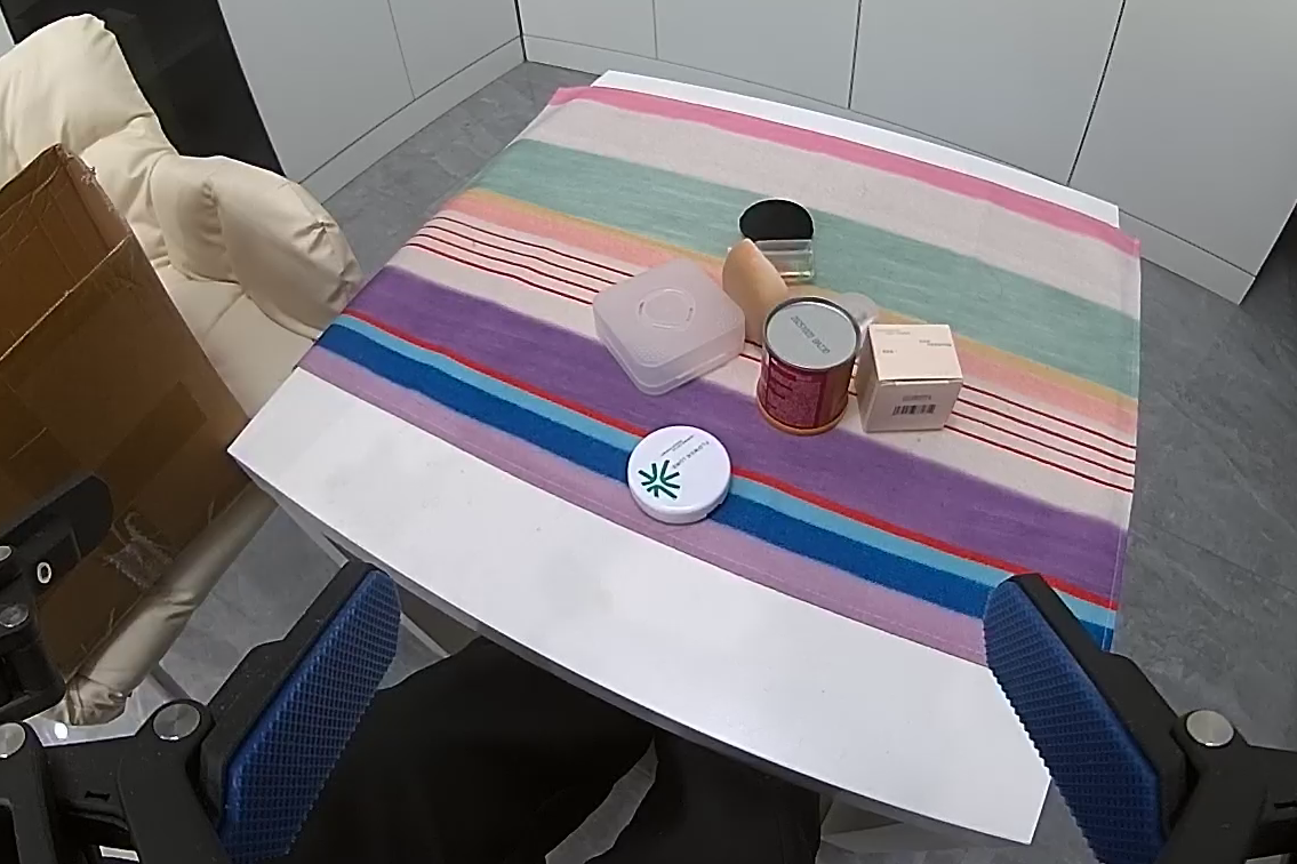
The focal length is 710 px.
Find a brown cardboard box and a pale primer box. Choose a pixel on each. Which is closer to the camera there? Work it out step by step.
Brown cardboard box: at (103, 354), depth ≈ 30.7 cm
Pale primer box: at (910, 375), depth ≈ 37.9 cm
Compare the depths: 30.7 < 37.9
Closer: brown cardboard box
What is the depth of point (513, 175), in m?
0.597
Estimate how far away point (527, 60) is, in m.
1.731
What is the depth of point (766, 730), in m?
0.309
